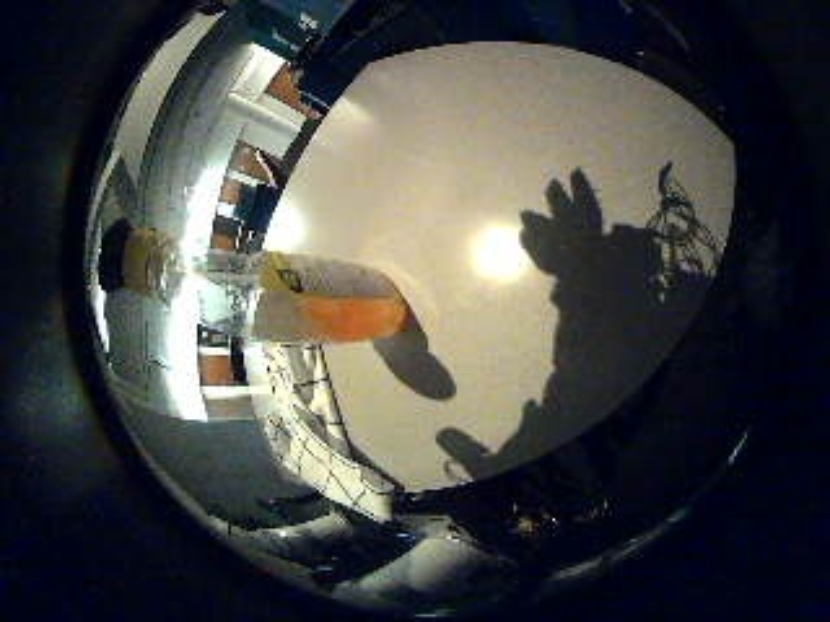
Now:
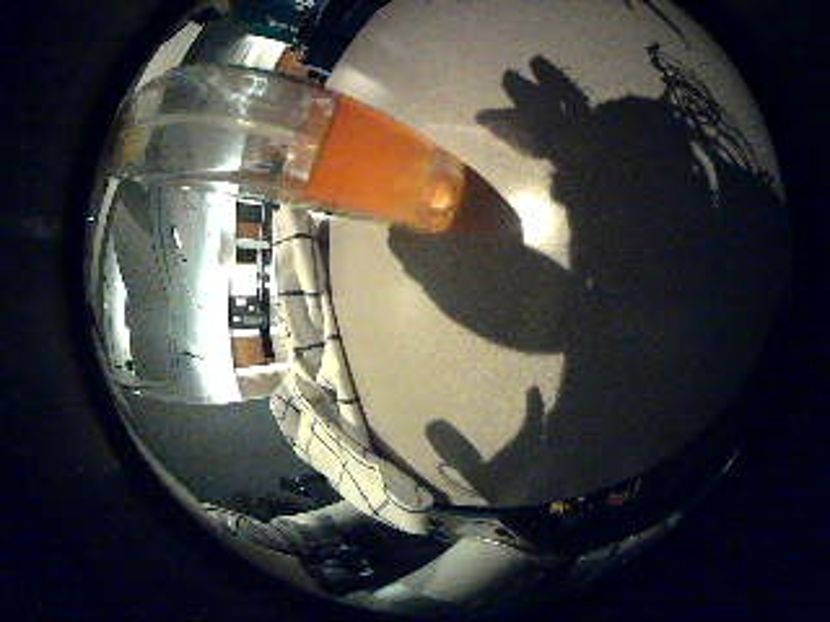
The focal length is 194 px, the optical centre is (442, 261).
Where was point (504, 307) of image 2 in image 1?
[420, 376]
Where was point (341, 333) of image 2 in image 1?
[330, 375]
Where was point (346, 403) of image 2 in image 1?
[333, 424]
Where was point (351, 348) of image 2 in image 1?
[337, 385]
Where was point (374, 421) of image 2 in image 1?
[354, 437]
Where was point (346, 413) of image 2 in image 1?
[333, 431]
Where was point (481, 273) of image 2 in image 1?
[411, 359]
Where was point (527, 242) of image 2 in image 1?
[430, 349]
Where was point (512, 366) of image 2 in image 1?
[424, 403]
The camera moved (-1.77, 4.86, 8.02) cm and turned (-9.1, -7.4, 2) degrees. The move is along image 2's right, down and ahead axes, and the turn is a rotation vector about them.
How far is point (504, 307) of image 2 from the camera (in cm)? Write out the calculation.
Match in image 1: (420, 376)
Lens distortion: too large to triangulate
Depth by eye ≈ 6.6 cm
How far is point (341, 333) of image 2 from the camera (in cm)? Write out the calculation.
Match in image 1: (330, 375)
Lens distortion: too large to triangulate
Depth by eye ≈ 15.3 cm
